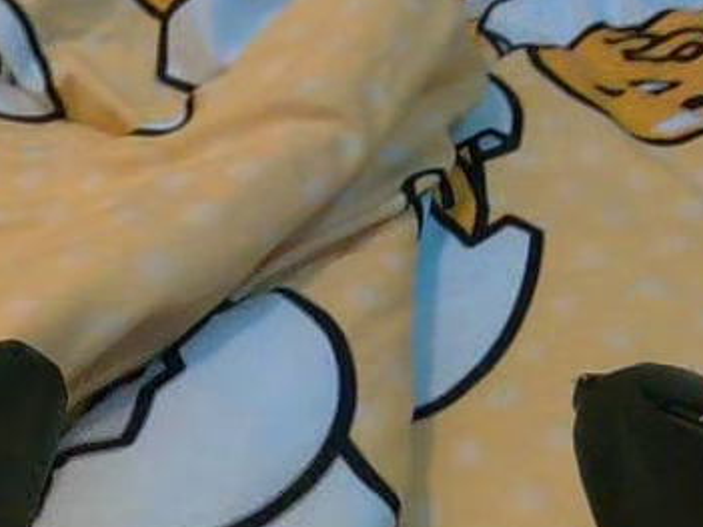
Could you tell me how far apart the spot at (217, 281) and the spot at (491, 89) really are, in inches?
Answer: Close to 8.6 in.
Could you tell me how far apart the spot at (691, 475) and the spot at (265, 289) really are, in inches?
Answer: Close to 8.4 in.
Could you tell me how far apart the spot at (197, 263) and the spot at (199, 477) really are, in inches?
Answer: Close to 2.8 in.
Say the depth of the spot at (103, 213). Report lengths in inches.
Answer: Around 11.3 in.
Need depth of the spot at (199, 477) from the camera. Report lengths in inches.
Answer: Roughly 9.1 in.
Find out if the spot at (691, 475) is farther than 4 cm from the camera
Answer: yes
